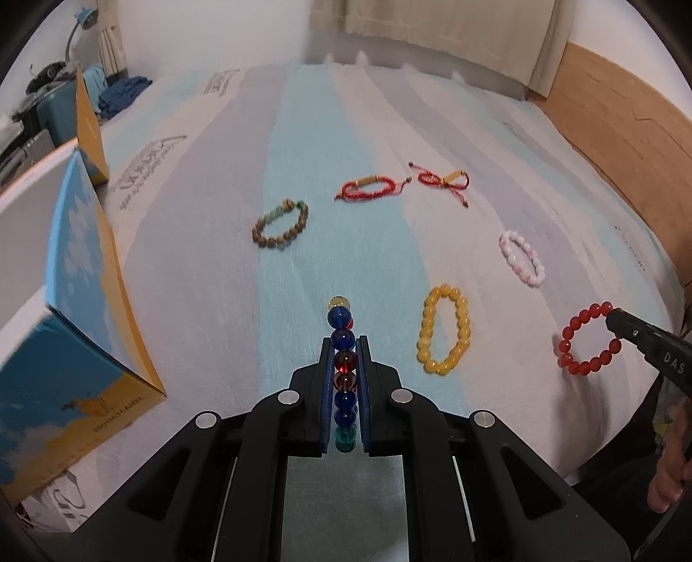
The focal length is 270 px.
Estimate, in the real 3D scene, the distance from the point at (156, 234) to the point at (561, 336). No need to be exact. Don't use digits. Four hundred fifty-one millimetres.
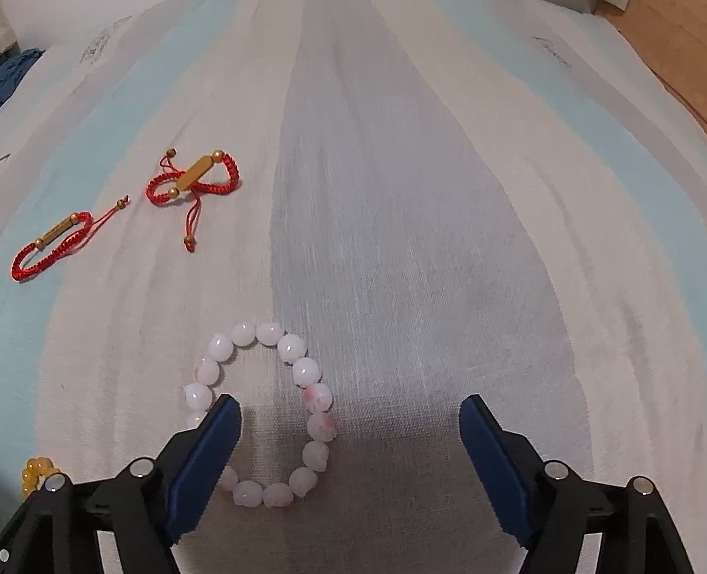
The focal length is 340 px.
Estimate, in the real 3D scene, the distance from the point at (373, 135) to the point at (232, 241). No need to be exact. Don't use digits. One hundred thirty-four millimetres.
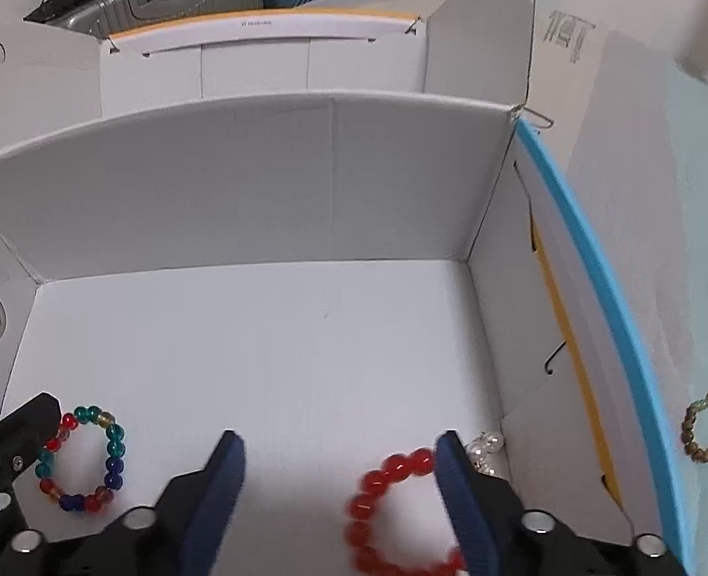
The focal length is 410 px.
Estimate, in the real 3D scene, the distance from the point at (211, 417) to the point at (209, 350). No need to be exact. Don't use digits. Forty-two millimetres.
